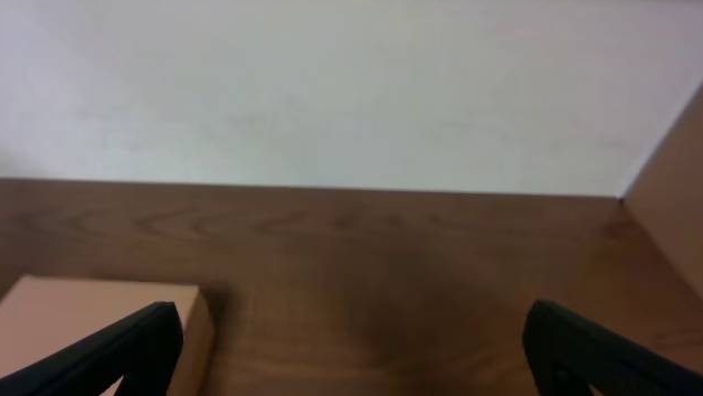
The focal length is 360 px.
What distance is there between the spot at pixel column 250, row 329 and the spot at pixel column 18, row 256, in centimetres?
The distance is about 39 cm.
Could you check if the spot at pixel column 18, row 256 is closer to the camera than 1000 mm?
Yes
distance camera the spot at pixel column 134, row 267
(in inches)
It's about 21 in away.
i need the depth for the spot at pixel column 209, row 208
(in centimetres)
It's roughly 64 cm from the lens.
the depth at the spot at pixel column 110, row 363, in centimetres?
7 cm or so.
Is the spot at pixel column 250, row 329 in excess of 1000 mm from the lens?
No
